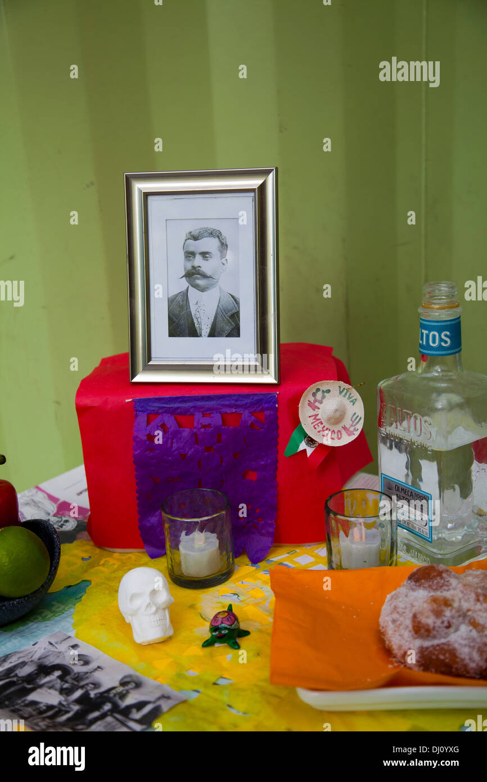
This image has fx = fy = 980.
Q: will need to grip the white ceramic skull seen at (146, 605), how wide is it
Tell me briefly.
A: Around 4.3 centimetres across.
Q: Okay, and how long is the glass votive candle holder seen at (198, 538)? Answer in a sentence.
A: It's 8.5 centimetres long.
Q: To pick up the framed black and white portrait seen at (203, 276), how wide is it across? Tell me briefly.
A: Somewhere near 13.4 centimetres.
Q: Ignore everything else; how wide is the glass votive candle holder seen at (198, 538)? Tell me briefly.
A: Approximately 5.7 centimetres.
